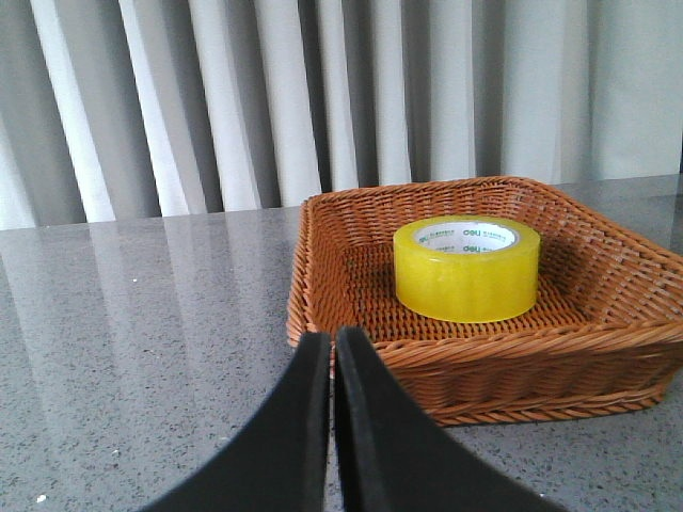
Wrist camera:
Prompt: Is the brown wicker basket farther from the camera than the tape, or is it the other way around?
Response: The tape.

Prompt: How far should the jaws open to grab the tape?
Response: 10.6 cm.

